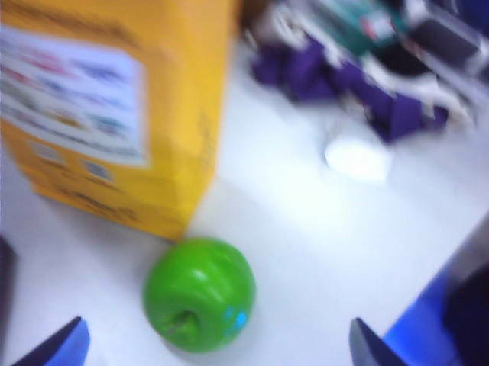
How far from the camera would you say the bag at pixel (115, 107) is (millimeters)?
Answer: Approximately 193 mm.
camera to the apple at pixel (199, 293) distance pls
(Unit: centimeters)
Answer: Somewhere near 22.6 cm.
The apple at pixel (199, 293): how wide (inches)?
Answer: Around 3.1 in, I'd say.
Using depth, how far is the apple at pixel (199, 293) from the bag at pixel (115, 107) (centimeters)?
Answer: I get 12.6 cm.
